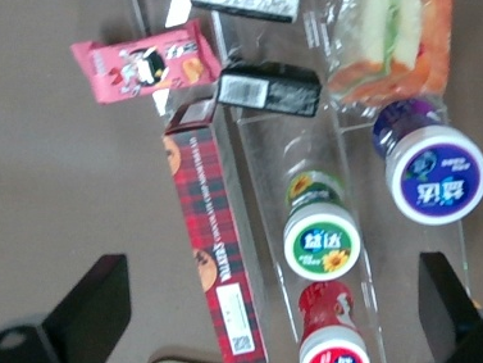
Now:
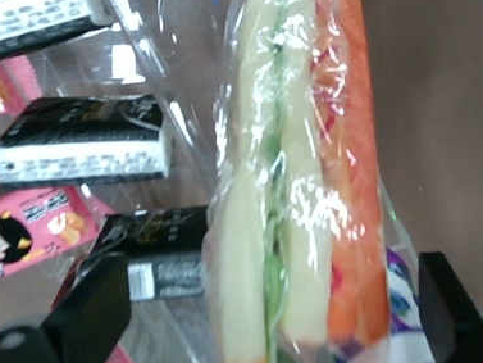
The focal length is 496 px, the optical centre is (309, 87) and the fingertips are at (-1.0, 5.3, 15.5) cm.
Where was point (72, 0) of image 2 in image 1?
out of view
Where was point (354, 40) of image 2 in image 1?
out of view
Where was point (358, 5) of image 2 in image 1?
out of view
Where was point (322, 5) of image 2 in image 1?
out of view
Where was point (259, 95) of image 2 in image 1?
out of view
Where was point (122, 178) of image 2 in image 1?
[265, 16]
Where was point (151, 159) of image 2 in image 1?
[288, 6]
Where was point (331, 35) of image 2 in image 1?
out of view
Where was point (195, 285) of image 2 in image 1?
[292, 105]
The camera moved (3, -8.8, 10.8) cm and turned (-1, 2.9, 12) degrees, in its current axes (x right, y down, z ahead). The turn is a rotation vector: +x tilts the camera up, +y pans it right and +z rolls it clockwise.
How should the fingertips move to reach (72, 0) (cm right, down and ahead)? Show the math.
Match in image 1: out of view, so can't triangulate
Depth by eye ≈ 20.4 cm
Right of the camera = (x - centre x) · depth / focal length = (72 - 309) · 20.4 / 496 = -9.7 cm
Down from the camera = (y - centre y) · depth / focal length = (0 - 87) · 20.4 / 496 = -3.6 cm
From the fingertips = (right, down, depth) - fingertips = (-9.7, -3.6, 20.4) - (-1.0, 5.3, 15.5) = (-8.7, -8.9, 4.9) cm
Between the fingers? no
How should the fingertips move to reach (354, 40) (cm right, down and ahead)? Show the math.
Match in image 1: out of view, so can't triangulate
Depth by eye ≈ 18.0 cm
Right of the camera = (x - centre x) · depth / focal length = (354 - 309) · 18.0 / 496 = 1.6 cm
Down from the camera = (y - centre y) · depth / focal length = (40 - 87) · 18.0 / 496 = -1.7 cm
From the fingertips = (right, down, depth) - fingertips = (1.6, -1.7, 18.0) - (-1.0, 5.3, 15.5) = (2.6, -7.0, 2.5) cm
Between the fingers? no
